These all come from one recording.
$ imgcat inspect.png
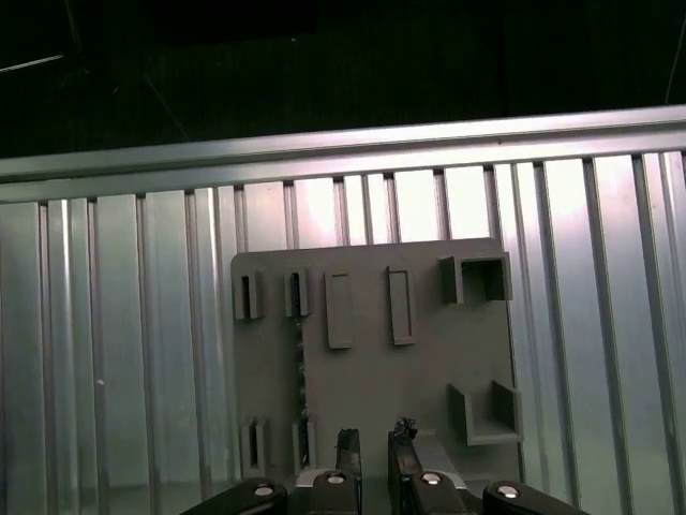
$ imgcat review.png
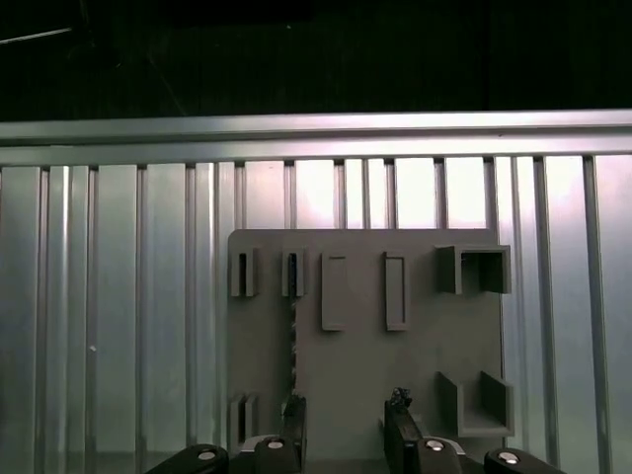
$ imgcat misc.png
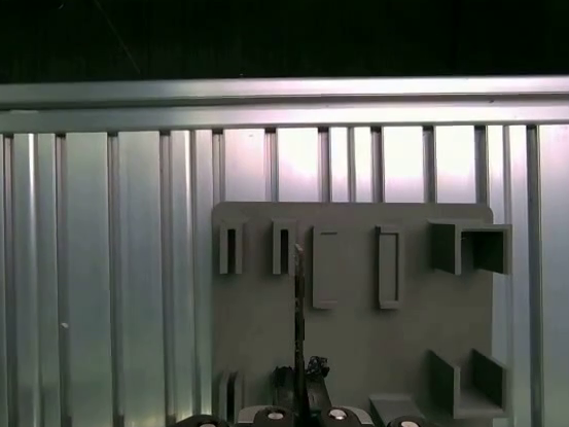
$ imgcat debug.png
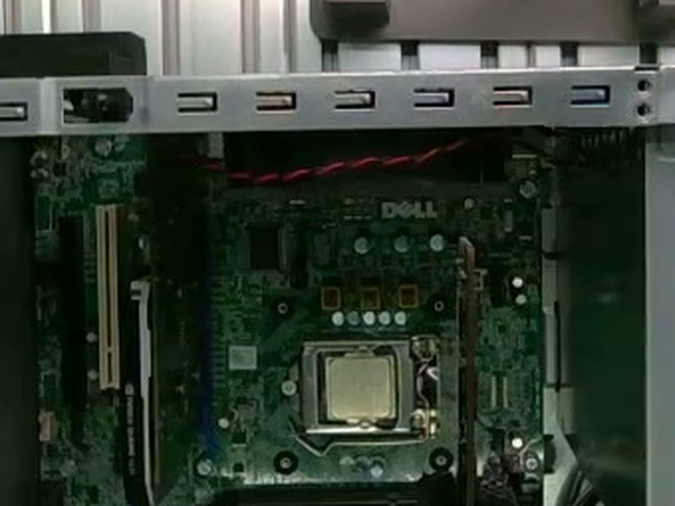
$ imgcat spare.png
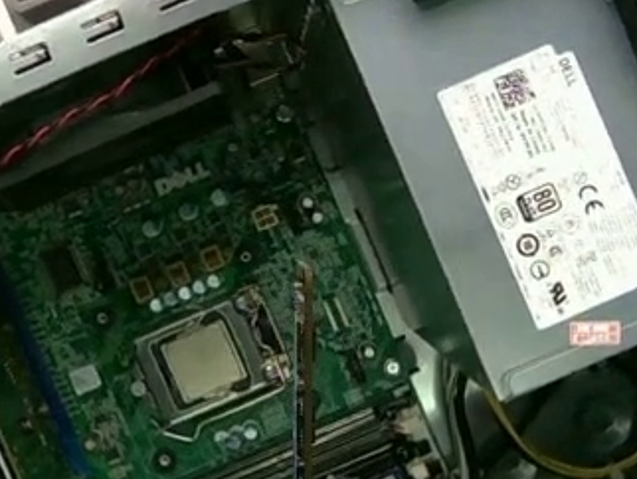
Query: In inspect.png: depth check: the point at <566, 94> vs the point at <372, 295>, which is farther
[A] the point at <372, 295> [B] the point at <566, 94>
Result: [B]
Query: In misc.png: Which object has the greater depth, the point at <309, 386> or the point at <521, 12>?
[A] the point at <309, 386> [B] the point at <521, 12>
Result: [B]
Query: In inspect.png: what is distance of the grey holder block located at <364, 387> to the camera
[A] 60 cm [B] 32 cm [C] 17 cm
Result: [B]
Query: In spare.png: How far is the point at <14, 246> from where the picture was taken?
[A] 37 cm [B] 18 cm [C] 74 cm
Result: [A]
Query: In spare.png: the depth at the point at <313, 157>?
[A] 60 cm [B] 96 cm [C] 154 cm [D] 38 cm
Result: [D]
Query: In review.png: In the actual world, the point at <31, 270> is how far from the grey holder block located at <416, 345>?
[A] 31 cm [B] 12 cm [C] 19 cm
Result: [A]
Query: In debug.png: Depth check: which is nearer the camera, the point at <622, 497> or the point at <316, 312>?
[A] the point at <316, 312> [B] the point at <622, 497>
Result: [B]
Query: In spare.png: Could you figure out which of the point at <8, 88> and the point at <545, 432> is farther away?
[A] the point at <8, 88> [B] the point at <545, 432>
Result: [B]
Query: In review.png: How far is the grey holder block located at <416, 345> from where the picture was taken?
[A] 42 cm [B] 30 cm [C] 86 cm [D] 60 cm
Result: [B]
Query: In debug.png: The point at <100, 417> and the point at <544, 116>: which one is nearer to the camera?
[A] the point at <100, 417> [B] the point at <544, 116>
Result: [B]
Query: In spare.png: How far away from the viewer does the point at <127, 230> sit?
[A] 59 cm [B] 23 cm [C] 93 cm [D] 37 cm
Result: [D]
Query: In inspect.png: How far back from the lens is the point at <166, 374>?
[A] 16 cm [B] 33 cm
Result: [B]
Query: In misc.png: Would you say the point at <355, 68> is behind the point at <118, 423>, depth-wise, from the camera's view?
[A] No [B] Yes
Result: [B]
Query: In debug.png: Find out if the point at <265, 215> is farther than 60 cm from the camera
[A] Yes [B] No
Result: [B]
